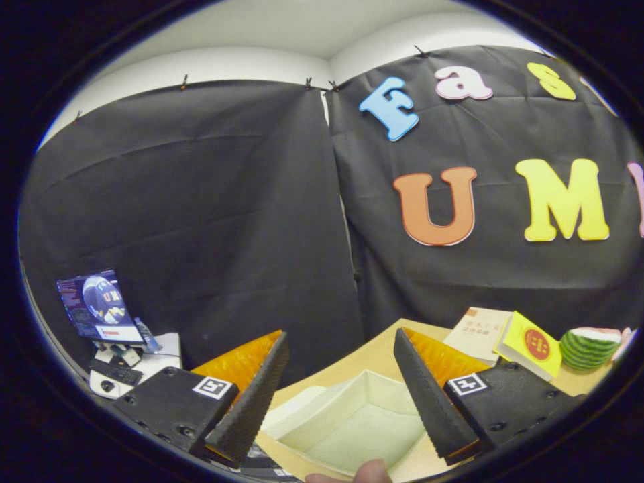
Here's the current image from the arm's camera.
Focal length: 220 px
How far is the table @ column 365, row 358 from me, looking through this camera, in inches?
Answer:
23.4 inches
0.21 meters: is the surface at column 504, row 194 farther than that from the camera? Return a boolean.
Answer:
True
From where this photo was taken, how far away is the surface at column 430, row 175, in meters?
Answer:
0.734 meters
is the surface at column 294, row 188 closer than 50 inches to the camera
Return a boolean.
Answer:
True
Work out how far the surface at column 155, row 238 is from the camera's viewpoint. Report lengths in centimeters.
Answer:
73.6 centimeters
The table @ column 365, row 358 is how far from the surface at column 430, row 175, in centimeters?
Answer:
78.2 centimeters
